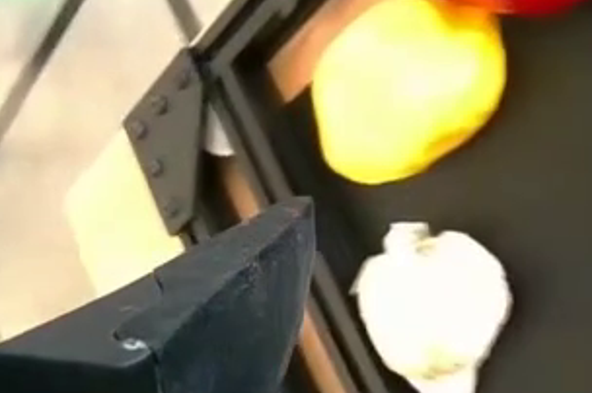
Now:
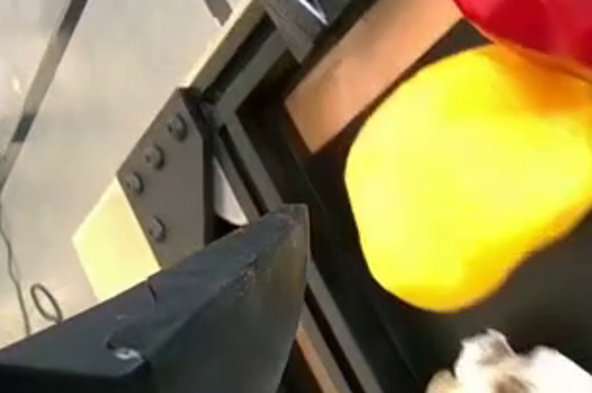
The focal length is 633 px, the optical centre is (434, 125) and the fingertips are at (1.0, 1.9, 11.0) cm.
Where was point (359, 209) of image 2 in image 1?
[320, 109]
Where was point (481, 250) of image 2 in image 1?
[408, 136]
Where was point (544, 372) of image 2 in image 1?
[451, 244]
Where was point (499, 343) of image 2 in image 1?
[421, 230]
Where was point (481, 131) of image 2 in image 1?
[410, 48]
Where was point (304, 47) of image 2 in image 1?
[290, 6]
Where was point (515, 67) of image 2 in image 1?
[434, 5]
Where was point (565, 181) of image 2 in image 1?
[469, 85]
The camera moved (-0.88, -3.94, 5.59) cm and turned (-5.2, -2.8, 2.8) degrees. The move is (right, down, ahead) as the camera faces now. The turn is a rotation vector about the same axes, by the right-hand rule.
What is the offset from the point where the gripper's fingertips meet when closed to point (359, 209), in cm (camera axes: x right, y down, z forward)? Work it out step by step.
Same point in image 1: (320, 109)
Lens distortion: small
Corrected for the turn = (320, 109) rotated by (5.2, 2.8, -2.8) degrees = (349, 56)
Shift in y = 56 - 209 = -153 px
Pixels from centre = 56 - 125 = -69 px
Depth = (focal length * move down - pixels from centre * move ahead) / shift = (633 * (-3.94) - (-69) * 5.59) / (-153) = (-2494.02 - (-385.71)) / (-153) = -2108.31 / (-153) = 13.8 cm
Right of the camera = (x - centre x) * depth / focal length = (359 - 434) * 13.8 / 633 = -1.6 cm
Down from the camera = (y - centre y) * depth / focal length = (209 - 125) * 13.8 / 633 = 1.8 cm
Offset = (right, down, depth) - fingertips = (-1.6, 1.8, 13.8) - (1.0, 1.9, 11.0) = (-2.6, -0.1, 2.8) cm
Between the fingers? no
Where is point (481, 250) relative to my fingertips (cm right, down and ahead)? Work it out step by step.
Same point in image 1: (408, 136)
Lens distortion: small
Corrected for the turn = (408, 136) rotated by (5.2, 2.8, -2.8) degrees = (438, 79)
Shift in y = 79 - 250 = -171 px
Pixels from centre = 79 - 125 = -46 px
Depth = (focal length * move down - pixels from centre * move ahead) / shift = (633 * (-3.94) - (-46) * 5.59) / (-171) = (-2494.02 - (-257.14)) / (-171) = -2236.88 / (-171) = 13.1 cm
Right of the camera = (x - centre x) * depth / focal length = (481 - 434) * 13.1 / 633 = 1.0 cm
Down from the camera = (y - centre y) * depth / focal length = (250 - 125) * 13.1 / 633 = 2.6 cm
Offset = (right, down, depth) - fingertips = (1.0, 2.6, 13.1) - (1.0, 1.9, 11.0) = (0.0, 0.7, 2.1) cm
Between the fingers? no
